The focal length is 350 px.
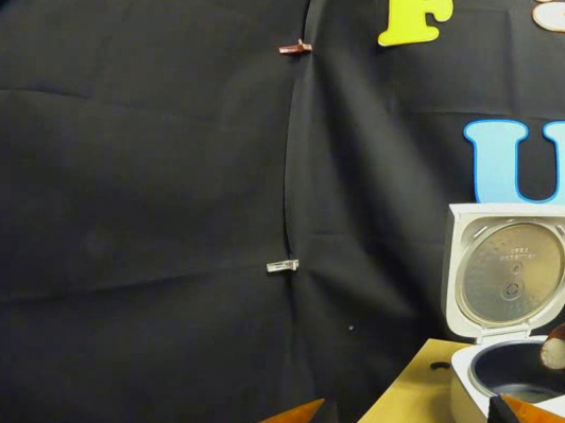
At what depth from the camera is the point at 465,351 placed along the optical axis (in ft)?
1.508

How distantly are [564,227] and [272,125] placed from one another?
31.21 inches

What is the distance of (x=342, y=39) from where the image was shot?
0.941 metres

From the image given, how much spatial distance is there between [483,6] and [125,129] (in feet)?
3.186

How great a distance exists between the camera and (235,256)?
861 millimetres

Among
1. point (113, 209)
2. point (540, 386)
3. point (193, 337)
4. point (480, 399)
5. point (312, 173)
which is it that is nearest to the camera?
point (480, 399)

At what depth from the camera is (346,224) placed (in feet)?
3.144

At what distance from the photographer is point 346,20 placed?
934 mm

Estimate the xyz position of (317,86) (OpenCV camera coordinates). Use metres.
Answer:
(0.079, -0.437, 0.987)

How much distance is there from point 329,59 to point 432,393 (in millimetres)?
1059

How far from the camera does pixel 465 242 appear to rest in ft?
1.428

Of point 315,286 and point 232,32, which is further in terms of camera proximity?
point 315,286

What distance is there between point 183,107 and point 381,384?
1.064m

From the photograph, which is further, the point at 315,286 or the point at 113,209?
the point at 315,286

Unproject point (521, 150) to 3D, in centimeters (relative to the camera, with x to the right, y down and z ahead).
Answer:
(56.2, -19.2, 66.4)

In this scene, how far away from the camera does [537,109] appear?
0.632m

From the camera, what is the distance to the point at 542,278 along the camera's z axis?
426mm

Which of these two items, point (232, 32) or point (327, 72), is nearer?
point (232, 32)

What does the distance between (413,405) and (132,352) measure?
59.3 cm

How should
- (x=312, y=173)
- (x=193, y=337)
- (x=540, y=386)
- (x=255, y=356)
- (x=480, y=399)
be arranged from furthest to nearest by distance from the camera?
1. (x=312, y=173)
2. (x=255, y=356)
3. (x=193, y=337)
4. (x=540, y=386)
5. (x=480, y=399)

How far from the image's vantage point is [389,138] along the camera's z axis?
866mm

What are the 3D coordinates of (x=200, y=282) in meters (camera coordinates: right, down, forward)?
(-0.202, 0.179, 0.776)

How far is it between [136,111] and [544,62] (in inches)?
38.32
